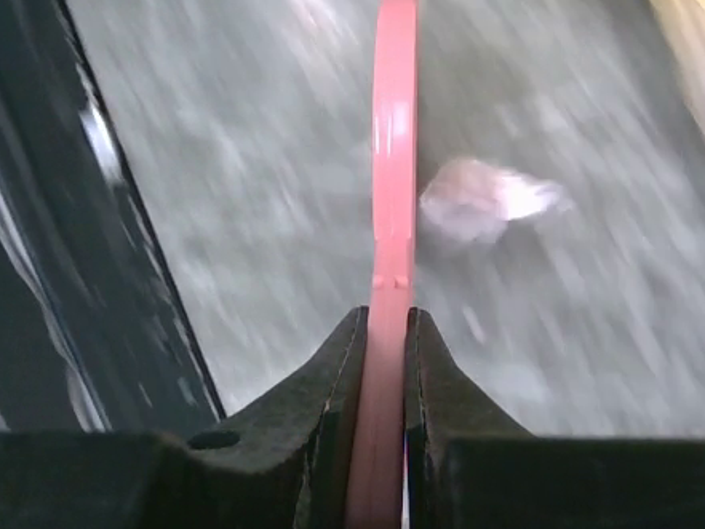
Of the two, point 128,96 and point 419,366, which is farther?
point 128,96

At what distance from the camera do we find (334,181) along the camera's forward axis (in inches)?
10.96

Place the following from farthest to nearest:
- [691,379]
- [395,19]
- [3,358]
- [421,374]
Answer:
[3,358], [691,379], [395,19], [421,374]

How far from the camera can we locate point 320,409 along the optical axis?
90 millimetres

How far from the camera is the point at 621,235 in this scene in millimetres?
259

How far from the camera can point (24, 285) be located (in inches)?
12.69

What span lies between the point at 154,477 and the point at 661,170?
0.845 feet

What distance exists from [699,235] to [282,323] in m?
0.191

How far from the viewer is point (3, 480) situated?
3.7cm

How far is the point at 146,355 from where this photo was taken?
323 mm

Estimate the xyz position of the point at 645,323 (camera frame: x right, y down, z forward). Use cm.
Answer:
(12.9, 2.6, 26.8)

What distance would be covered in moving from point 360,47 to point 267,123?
0.172ft

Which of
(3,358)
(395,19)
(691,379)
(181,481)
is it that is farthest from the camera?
(3,358)

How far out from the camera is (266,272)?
0.298 meters

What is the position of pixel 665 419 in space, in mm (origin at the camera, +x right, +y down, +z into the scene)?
(144, 72, 279)

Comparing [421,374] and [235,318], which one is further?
[235,318]

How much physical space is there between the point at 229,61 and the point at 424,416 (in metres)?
0.224

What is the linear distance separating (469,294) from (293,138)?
10.4 cm

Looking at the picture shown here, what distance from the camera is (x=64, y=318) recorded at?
0.324m

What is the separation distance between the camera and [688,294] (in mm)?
260

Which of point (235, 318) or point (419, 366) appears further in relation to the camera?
point (235, 318)

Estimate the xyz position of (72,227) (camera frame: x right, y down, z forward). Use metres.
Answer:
(-0.132, -0.018, 0.309)

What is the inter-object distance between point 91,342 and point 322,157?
15.2 centimetres
